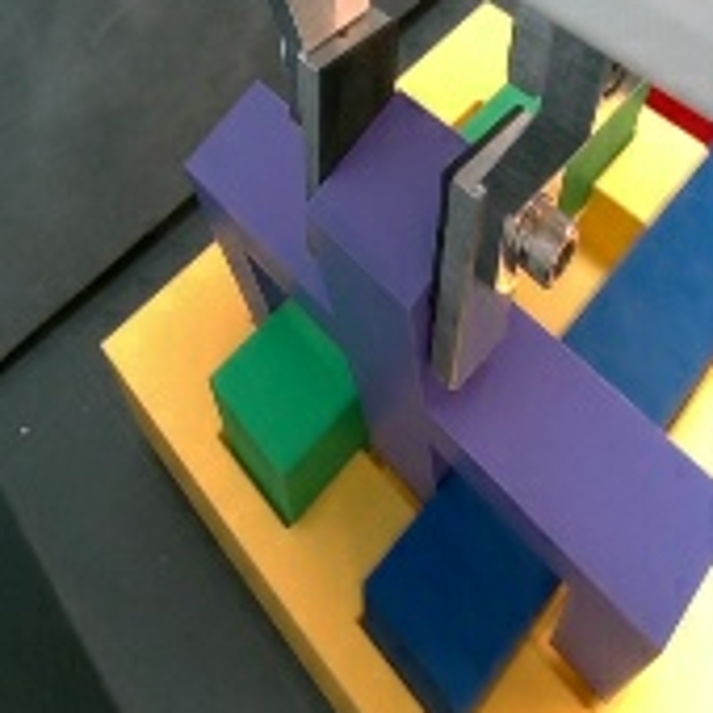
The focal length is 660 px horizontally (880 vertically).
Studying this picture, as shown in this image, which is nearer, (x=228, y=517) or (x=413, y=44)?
(x=228, y=517)

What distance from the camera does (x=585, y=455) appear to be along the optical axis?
0.155 metres

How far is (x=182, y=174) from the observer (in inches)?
14.07

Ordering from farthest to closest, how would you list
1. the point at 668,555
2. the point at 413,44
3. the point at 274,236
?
1. the point at 413,44
2. the point at 274,236
3. the point at 668,555

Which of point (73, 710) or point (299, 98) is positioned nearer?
point (299, 98)

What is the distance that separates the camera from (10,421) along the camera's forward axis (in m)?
0.310

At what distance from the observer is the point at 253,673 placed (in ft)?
0.812

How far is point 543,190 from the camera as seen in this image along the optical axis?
120 millimetres

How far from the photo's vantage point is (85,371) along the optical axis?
12.66 inches

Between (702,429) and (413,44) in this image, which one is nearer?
(702,429)

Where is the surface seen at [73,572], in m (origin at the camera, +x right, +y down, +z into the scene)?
(-0.119, 0.068, 0.273)

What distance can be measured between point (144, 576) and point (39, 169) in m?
0.163

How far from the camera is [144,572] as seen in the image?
270 millimetres

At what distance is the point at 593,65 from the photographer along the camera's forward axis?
10.1 cm

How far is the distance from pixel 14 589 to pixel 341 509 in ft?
0.433

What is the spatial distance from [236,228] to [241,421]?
0.045 meters

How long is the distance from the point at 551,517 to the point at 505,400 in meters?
0.025

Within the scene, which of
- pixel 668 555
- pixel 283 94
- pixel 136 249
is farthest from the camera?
pixel 283 94

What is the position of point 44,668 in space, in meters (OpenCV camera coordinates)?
(-0.111, 0.083, 0.227)

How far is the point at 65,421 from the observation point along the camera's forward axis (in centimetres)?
30.8

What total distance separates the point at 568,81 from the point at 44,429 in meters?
0.276

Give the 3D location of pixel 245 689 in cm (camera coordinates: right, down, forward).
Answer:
(-4.2, 9.5, 24.4)

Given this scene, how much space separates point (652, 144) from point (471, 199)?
0.673 ft
